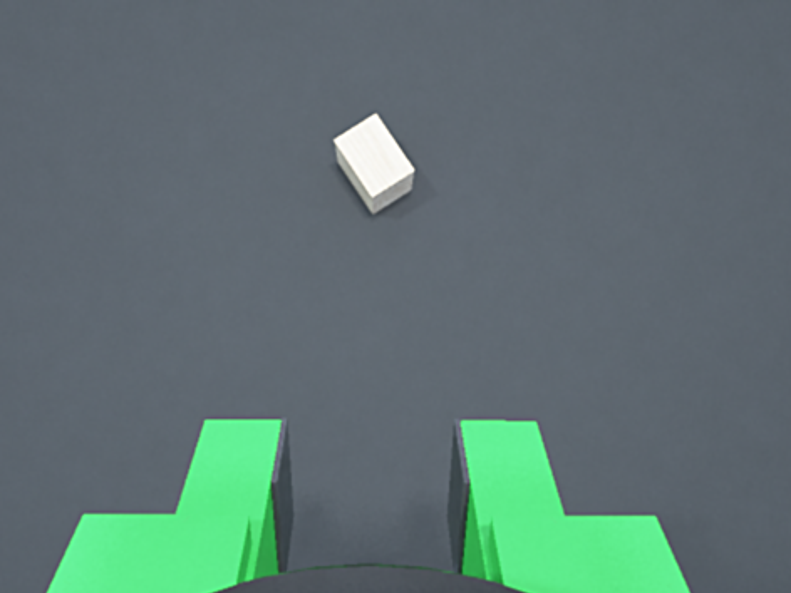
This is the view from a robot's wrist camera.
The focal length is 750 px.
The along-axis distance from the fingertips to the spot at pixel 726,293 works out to 18.9 centimeters.
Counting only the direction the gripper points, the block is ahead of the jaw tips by 19.8 centimeters.
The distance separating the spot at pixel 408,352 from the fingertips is 19.5 centimeters.
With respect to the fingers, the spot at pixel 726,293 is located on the right.
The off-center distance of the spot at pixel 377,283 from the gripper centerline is 0.2 centimeters right.
